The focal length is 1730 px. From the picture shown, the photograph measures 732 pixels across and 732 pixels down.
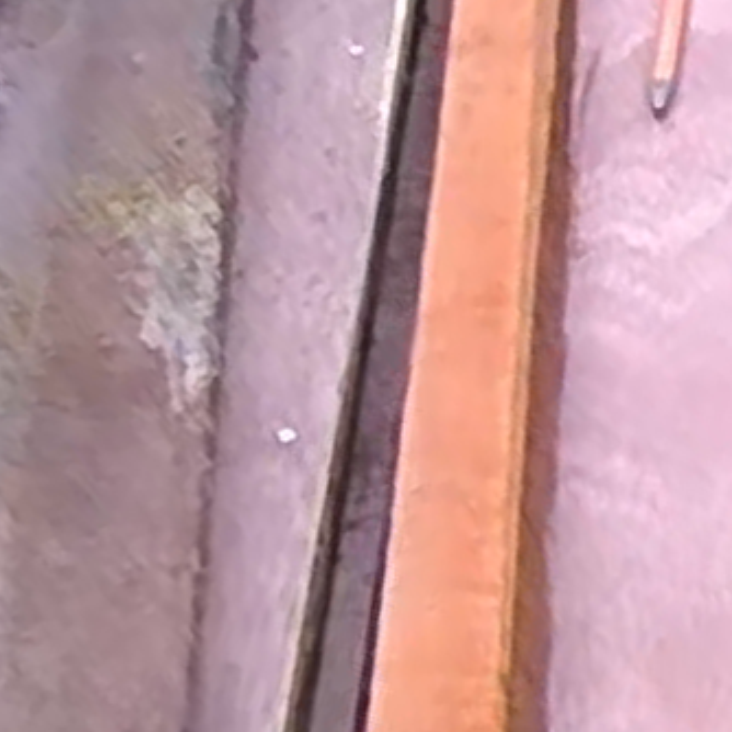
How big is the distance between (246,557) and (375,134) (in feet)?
0.584

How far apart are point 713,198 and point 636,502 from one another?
0.437 ft

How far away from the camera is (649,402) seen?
59.1cm

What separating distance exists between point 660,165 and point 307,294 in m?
0.159

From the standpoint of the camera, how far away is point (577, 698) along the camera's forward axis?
0.534 m

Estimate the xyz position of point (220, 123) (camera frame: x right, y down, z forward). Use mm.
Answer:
(-50, -82, 587)

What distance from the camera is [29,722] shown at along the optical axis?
0.458 m

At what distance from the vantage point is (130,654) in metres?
0.469

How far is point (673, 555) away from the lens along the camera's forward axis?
55.3 centimetres

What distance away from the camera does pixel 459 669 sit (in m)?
0.494

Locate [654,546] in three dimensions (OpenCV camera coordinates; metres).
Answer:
(0.092, 0.057, 0.557)

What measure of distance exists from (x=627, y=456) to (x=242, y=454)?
0.129m

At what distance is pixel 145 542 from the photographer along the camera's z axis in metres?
0.488

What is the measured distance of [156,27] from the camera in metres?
0.618

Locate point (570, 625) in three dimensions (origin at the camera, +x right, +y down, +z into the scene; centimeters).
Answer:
(6.4, 8.0, 54.9)

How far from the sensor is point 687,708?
1.701 feet
